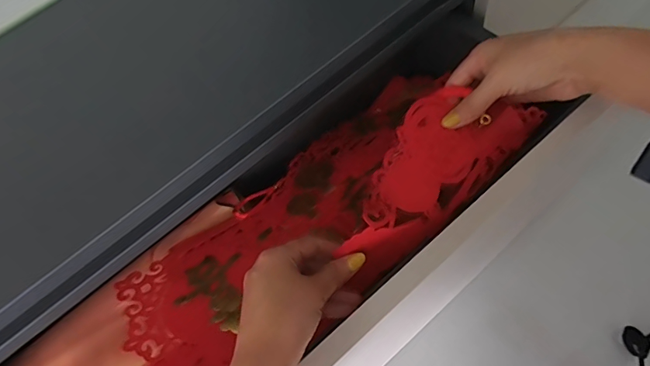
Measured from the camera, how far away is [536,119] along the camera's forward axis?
1.442 ft

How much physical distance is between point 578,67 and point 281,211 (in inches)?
12.04

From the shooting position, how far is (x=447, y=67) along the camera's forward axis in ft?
1.81

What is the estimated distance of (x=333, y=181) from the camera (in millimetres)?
508

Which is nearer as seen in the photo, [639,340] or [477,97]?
[477,97]

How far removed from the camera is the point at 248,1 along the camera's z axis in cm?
73.4

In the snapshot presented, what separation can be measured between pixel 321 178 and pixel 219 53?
0.38m

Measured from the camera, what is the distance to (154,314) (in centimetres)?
41.0

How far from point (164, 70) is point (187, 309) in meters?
0.48

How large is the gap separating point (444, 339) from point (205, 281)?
0.78 meters

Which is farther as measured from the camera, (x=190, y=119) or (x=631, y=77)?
(x=190, y=119)

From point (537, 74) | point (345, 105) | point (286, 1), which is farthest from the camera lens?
point (286, 1)

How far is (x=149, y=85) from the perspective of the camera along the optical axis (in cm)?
75.6

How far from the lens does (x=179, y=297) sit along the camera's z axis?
42.3 cm

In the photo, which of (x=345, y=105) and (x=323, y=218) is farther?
(x=345, y=105)

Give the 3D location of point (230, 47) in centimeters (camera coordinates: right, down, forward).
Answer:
(-16.4, -23.5, 76.4)

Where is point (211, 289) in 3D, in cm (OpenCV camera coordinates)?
(-11.1, 10.4, 42.8)

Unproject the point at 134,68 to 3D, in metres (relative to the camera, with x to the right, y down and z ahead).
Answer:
(-0.320, -0.192, 0.737)

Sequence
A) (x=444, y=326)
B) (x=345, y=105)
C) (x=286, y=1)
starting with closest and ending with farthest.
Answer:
(x=345, y=105) → (x=286, y=1) → (x=444, y=326)

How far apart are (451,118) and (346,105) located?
0.838 ft

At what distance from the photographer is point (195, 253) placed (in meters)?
0.45

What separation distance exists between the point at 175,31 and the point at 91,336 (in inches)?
19.76

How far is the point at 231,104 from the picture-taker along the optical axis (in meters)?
0.80
